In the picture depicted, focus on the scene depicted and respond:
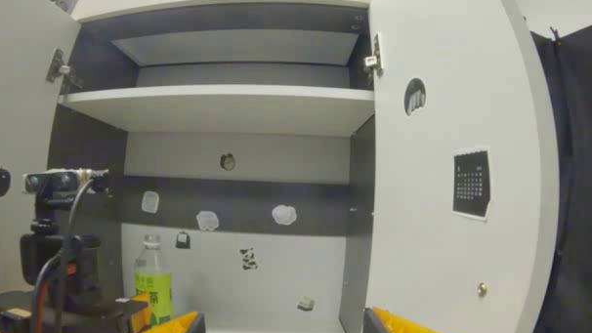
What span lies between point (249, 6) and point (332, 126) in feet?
0.89

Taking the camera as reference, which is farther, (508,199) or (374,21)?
(374,21)

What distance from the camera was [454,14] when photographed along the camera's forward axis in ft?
0.57

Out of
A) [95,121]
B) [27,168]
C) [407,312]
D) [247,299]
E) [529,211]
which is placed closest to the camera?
[529,211]

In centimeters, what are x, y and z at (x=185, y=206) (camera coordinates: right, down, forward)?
(-23.8, 9.6, 63.6)

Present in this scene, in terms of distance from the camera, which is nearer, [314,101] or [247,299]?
[314,101]

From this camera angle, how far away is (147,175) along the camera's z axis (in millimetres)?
639

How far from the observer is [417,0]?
0.760 feet

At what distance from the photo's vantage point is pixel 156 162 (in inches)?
25.31

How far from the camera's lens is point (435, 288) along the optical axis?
18.9 centimetres

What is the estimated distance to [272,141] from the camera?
0.66m

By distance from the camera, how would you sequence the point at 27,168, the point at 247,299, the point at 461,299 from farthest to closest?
1. the point at 247,299
2. the point at 27,168
3. the point at 461,299

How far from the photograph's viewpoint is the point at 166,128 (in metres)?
0.61

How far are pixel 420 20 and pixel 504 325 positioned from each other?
10.24 inches

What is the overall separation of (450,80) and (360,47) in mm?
352

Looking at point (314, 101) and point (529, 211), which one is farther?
point (314, 101)

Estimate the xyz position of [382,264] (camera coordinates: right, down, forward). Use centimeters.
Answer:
(9.3, 11.6, 30.9)

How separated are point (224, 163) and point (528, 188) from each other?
1.950 feet

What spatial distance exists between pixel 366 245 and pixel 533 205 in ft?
1.12

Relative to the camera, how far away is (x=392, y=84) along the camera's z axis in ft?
1.03

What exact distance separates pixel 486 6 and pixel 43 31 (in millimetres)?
494

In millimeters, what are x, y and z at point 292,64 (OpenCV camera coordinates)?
(-6, -261, 673)

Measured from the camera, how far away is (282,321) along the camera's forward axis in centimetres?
59.6
